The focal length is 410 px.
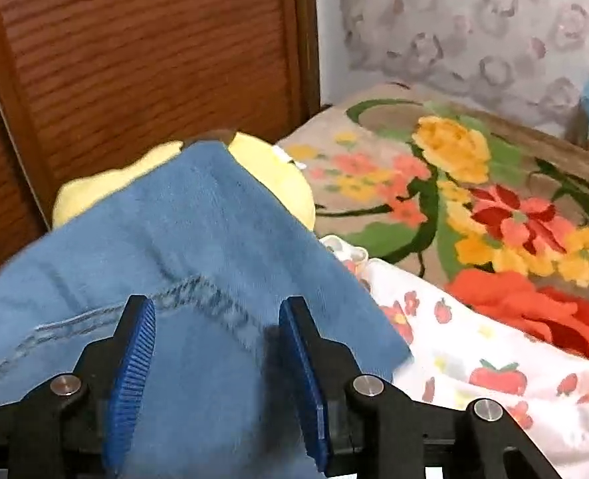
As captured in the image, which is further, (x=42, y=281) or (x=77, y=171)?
(x=77, y=171)

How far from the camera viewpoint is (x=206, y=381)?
0.135 meters

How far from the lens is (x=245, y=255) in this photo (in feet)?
0.552

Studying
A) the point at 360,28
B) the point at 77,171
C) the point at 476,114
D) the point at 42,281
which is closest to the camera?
the point at 42,281

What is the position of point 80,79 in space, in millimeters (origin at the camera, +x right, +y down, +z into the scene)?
(-319, -243, 535)

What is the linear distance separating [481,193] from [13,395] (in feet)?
2.722

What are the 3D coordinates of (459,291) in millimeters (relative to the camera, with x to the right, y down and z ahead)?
(255, 81, 597)

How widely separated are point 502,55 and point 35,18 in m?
1.622

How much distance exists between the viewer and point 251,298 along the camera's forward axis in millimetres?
158

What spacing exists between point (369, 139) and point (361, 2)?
1.127 m

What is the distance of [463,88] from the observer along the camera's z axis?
5.267ft

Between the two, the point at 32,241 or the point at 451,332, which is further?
the point at 32,241

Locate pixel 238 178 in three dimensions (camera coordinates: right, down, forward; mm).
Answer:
(-25, -28, 187)

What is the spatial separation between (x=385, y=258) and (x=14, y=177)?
0.590 metres

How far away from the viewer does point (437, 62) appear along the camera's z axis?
1.612 m

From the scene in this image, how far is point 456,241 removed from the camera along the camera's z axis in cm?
67.6

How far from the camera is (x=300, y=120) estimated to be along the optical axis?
1.083 meters

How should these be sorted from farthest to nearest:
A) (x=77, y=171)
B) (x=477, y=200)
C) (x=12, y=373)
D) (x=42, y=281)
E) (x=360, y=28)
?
1. (x=360, y=28)
2. (x=477, y=200)
3. (x=77, y=171)
4. (x=42, y=281)
5. (x=12, y=373)

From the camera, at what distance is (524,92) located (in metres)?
1.440

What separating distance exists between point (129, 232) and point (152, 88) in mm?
581

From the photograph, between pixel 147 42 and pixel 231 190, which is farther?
pixel 147 42

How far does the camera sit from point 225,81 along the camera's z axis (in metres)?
0.803
